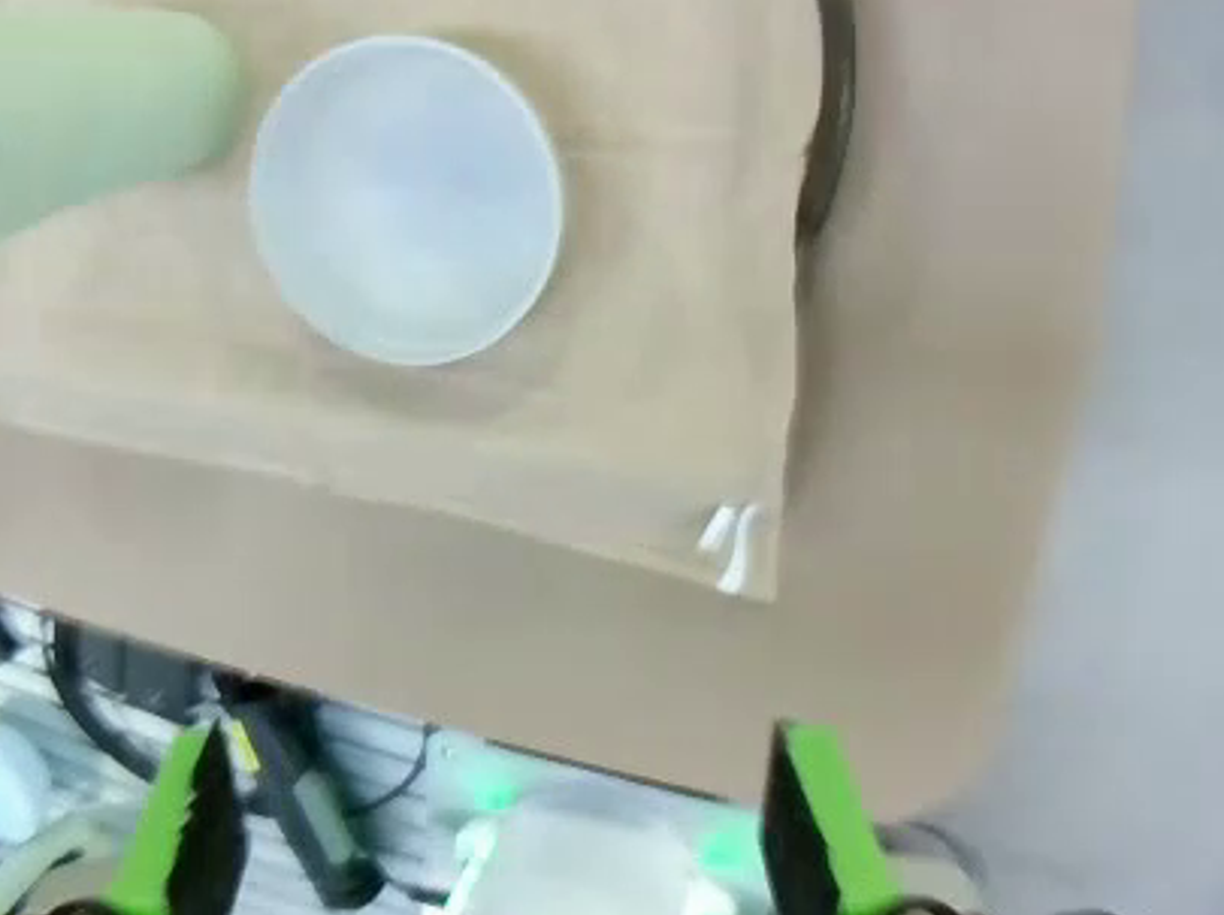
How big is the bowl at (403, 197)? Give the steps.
Real size ≈ 11.7 cm
Edges: (404, 37), (404, 363)
Size in the image = 363 − 37 = 326 px
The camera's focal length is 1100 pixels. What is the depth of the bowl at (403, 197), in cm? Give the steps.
Depth = focal length × real size / size in the image = 1100 × 11.7 / 326 = 39.5 cm
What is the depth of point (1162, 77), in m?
1.01
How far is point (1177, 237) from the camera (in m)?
1.06
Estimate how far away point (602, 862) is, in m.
0.64
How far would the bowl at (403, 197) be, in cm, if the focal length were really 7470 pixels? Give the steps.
Depth = focal length × real size / size in the image = 7470 × 11.7 / 326 = 268.1 cm
